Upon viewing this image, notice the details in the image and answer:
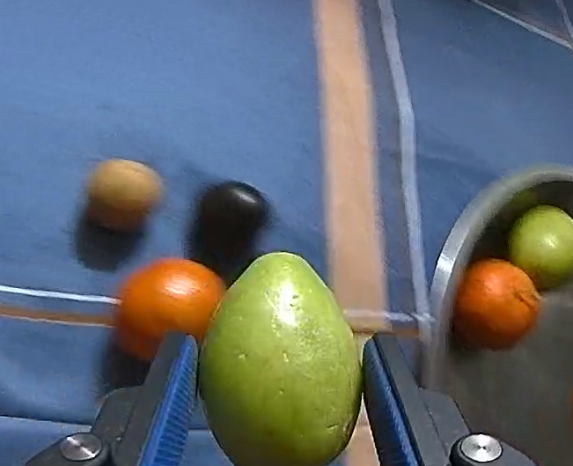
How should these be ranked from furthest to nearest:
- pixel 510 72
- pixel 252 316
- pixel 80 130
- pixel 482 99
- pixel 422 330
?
pixel 510 72
pixel 482 99
pixel 422 330
pixel 80 130
pixel 252 316

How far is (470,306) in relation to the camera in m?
0.219

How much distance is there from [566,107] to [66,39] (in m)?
0.321

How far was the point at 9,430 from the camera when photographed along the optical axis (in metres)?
0.153

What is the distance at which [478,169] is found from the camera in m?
0.274

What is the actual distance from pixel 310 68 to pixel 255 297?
0.530 ft

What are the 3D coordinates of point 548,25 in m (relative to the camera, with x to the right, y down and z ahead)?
(0.211, -0.162, 0.373)

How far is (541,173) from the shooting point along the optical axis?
24.8 cm

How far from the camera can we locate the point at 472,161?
274 millimetres

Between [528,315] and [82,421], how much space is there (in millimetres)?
181

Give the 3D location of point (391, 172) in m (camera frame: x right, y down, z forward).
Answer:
(0.049, -0.028, 0.248)

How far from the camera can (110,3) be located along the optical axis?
221 millimetres

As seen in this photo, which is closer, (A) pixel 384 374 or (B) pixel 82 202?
(A) pixel 384 374

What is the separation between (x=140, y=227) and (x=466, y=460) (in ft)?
0.493

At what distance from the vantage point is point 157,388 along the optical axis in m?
0.094

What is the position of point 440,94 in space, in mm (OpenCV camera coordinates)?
(85, -75, 282)

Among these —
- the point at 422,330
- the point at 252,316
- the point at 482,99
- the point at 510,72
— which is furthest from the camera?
the point at 510,72

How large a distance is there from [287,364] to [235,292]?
22mm

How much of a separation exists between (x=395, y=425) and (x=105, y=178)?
0.130 m

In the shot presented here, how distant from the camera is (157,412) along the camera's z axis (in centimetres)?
8.7

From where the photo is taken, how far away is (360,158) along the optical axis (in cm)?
24.3

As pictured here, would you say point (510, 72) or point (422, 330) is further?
point (510, 72)

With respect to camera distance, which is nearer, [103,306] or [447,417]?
[447,417]
